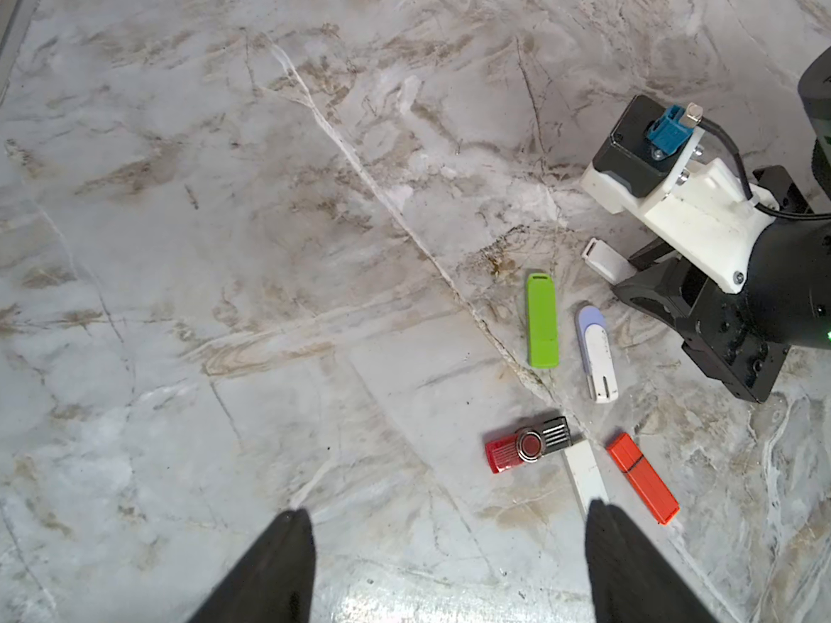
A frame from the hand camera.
L/R of the red drive at pixel column 547, row 437 w.r.t. gripper: Right.
sideways offset of the orange-red usb flash drive at pixel column 623, row 449 from fingertips: Right: 10.9cm.
